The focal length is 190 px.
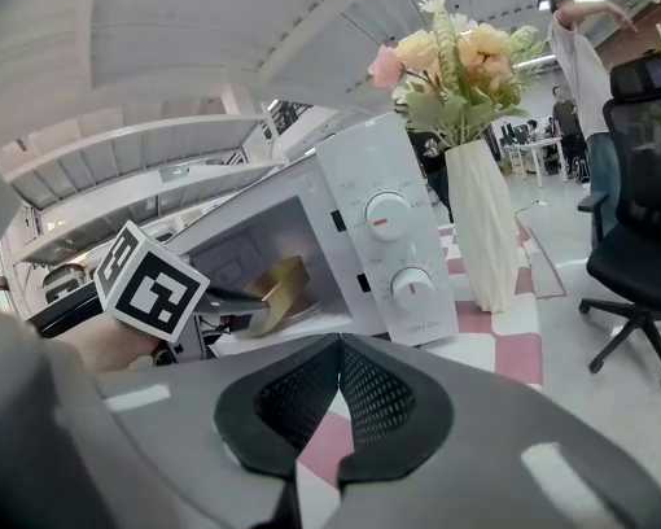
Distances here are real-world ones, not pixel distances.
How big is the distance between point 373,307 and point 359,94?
4.548 metres

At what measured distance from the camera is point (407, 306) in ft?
0.571

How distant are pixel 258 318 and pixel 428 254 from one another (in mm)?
214

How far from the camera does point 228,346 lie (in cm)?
34.0

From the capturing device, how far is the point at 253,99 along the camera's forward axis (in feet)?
6.231

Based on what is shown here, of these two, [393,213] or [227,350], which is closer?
[393,213]

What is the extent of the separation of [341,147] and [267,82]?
296.7 centimetres

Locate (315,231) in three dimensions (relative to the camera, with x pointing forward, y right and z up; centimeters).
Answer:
(21.4, -1.7, 3.6)

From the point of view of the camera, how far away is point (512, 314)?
0.183 metres

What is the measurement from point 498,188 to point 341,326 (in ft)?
0.804

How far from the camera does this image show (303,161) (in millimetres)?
183

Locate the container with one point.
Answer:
(278, 285)

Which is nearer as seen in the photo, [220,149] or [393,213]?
[393,213]

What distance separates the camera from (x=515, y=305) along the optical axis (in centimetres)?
19.1

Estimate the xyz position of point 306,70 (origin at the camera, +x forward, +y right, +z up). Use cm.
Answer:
(202.8, -39.7, 275.3)

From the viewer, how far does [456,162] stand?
0.510 ft

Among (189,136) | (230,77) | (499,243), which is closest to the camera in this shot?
(499,243)

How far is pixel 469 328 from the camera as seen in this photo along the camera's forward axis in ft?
0.677
